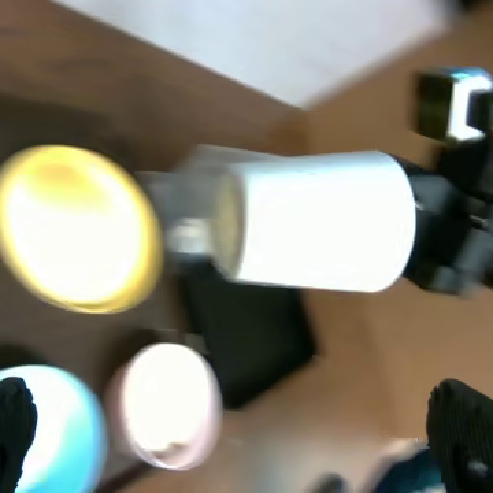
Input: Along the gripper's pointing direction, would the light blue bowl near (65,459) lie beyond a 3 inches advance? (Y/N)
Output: Y
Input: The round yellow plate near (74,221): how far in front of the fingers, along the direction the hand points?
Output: Approx. 0.376 metres
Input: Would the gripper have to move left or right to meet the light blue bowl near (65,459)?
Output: Left
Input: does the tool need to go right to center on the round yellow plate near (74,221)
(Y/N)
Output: N
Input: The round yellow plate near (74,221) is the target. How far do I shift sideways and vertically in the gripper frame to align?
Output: Left 0.164 metres; down 0.116 metres
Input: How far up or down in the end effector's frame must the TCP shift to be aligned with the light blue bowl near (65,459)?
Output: Down 0.258 metres
